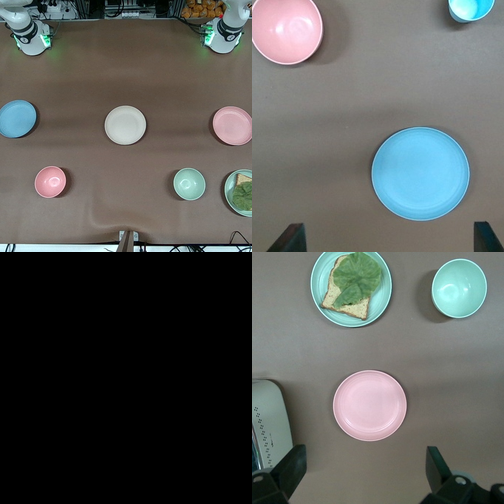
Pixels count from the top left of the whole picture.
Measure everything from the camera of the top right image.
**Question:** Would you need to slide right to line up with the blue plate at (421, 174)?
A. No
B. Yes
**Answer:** B

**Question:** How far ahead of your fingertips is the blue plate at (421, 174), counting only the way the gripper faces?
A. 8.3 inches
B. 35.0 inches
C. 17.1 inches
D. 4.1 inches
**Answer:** C

